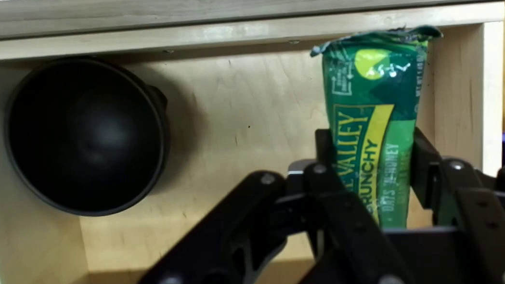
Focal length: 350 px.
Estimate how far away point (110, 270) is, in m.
0.35
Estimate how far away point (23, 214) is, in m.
0.28
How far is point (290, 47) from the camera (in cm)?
31.0
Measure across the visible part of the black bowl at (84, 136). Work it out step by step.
Actual size ≈ 12.1 cm
Opposite edges: (6, 116), (165, 158)
Size in the image = sqrt((165 - 6)^2 + (158 - 116)^2) = 164 px
